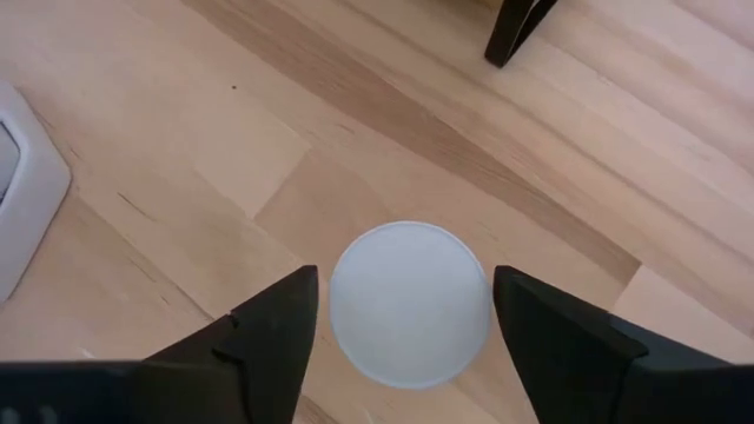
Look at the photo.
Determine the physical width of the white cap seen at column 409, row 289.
4.4 cm
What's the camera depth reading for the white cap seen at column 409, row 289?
10.6 cm
